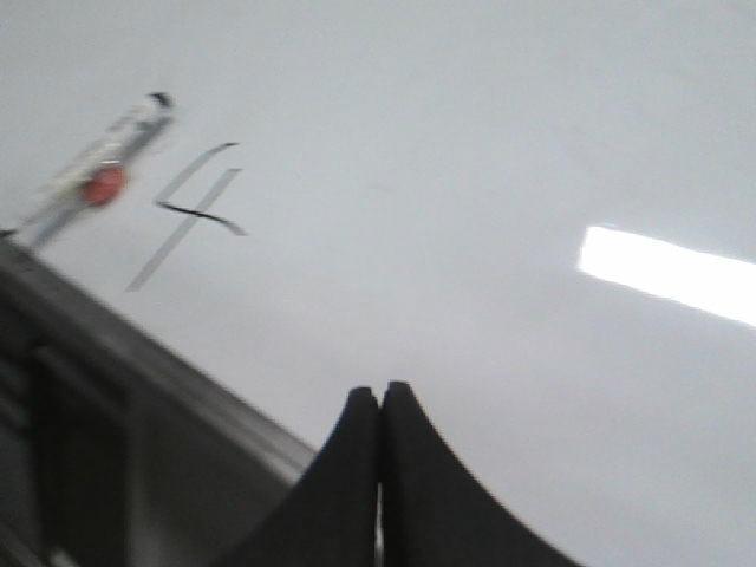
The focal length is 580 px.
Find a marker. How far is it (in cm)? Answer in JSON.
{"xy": [92, 180], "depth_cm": 37.2}
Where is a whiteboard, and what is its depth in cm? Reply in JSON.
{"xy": [431, 154], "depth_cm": 31.9}
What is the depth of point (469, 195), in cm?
30.1
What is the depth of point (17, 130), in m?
0.45
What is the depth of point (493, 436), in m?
0.25
